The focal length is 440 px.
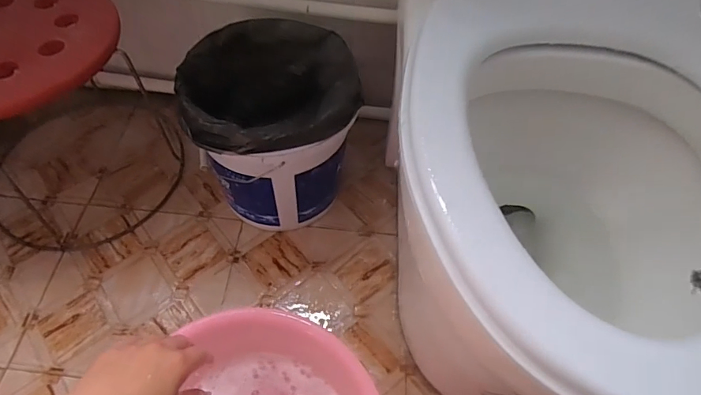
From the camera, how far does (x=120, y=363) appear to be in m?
0.328

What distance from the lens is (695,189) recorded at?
45.9cm

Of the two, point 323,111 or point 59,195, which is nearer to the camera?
point 323,111

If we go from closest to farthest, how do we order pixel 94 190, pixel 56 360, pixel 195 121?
pixel 195 121, pixel 56 360, pixel 94 190

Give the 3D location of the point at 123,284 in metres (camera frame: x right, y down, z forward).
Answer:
(-0.383, 0.146, 0.715)

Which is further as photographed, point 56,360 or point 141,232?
point 141,232

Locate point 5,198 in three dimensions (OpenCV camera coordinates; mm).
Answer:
(-663, 2, 802)

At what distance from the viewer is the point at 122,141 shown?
879 millimetres

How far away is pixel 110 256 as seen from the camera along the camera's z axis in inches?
29.07

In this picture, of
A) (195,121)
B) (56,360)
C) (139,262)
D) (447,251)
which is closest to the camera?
(447,251)

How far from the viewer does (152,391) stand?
32.2cm

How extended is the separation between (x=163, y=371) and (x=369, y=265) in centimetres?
45.3

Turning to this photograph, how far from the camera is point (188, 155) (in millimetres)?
854

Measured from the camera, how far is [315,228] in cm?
79.7

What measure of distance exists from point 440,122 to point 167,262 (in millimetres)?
550

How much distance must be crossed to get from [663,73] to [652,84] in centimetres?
1.3

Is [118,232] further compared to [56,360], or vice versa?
[118,232]

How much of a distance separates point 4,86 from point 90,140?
0.335 metres

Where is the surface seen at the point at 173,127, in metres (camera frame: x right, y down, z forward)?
(-0.346, -0.135, 0.838)

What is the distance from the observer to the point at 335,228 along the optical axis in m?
0.799

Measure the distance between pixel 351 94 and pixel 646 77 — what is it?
1.084ft

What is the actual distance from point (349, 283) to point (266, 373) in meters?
0.198

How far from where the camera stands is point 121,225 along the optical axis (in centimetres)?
77.3
